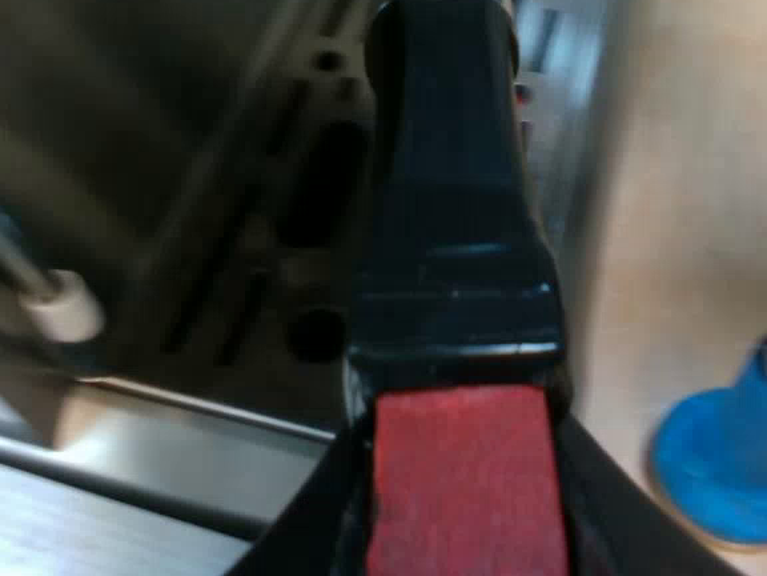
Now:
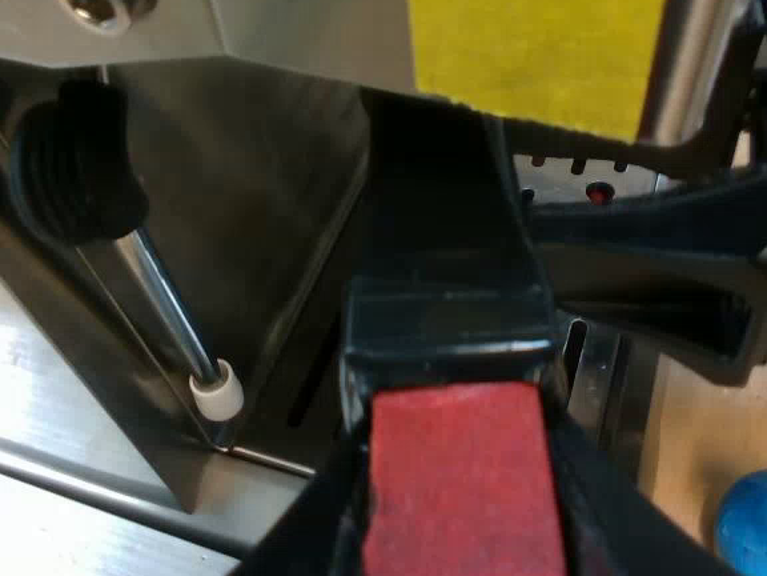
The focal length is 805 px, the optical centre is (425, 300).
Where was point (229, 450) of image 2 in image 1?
[96, 380]
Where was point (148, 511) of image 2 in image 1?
[4, 449]
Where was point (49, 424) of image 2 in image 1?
out of view
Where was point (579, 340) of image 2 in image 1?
hidden
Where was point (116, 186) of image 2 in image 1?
out of view
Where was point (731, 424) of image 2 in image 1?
[675, 345]
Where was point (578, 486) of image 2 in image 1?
on the gripper
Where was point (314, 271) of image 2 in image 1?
[204, 185]
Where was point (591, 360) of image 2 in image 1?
hidden
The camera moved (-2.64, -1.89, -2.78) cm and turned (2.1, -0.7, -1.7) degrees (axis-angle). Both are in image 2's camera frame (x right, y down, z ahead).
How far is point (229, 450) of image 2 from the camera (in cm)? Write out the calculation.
Same point in image 1: (96, 380)
Lens distortion: small
With the camera's turn undone = (96, 380) rotated by (-2.1, 0.7, 1.7) degrees = (103, 400)
Shift in x = 103 - 229 = -126 px
Pixels from centre = 103 - 425 = -322 px
Depth = (focal length * move right - pixels from centre * move ahead) / shift = (805 * (-2.64) - (-322) * (-2.78)) / (-126) = (-2125.2 - 895.16) / (-126) = -3020.36 / (-126) = 24.0 cm
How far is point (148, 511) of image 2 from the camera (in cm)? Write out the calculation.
Same point in image 1: (4, 449)
Lens distortion: small
With the camera's turn undone = (4, 449) rotated by (-2.1, 0.7, 1.7) degrees = (9, 466)
Shift in x = 9 - 148 = -139 px
Pixels from centre = 9 - 425 = -416 px
Depth = (focal length * move right - pixels from centre * move ahead) / shift = (805 * (-2.64) - (-416) * (-2.78)) / (-139) = (-2125.2 - 1156.48) / (-139) = -3281.68 / (-139) = 23.6 cm
